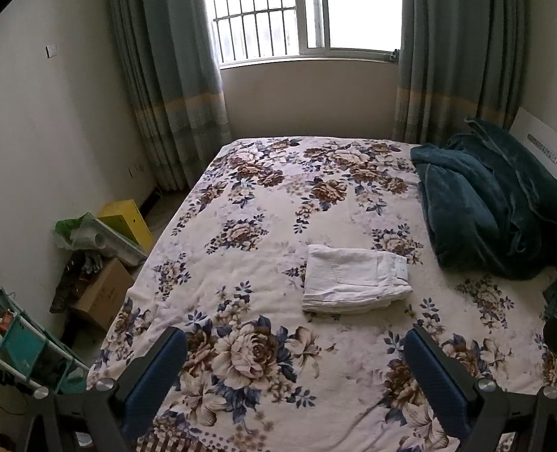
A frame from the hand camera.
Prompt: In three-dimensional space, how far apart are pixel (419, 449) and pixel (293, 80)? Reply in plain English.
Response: approx 1.94 m

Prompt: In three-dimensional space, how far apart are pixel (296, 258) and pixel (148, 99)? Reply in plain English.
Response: approx 1.67 m

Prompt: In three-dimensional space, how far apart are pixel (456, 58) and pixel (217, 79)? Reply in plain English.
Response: approx 1.55 m

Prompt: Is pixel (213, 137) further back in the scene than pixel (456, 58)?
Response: Yep.

